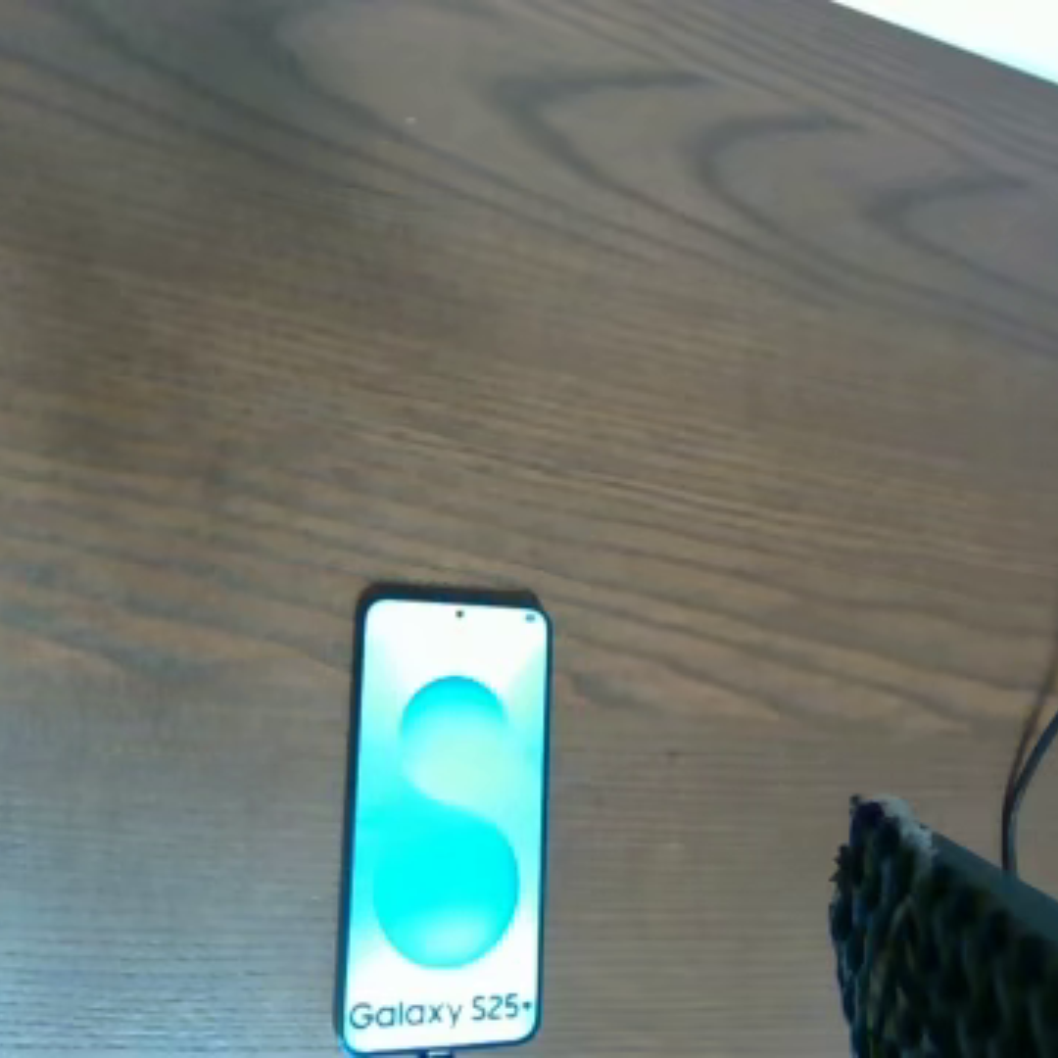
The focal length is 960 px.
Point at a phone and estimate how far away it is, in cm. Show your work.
Location: (451, 674)
Opposite edges: (347, 819), (544, 824)
Apparent span = √((544 − 347)² + (824 − 819)²) = 197 px
Physical span ≈ 7.4 cm
Distance from the camera = focal length × physical span / apparent span = 960 × 7.4 / 197 = 36.1 cm
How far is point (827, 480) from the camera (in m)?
0.427
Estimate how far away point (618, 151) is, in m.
0.412
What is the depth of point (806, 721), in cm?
40.7
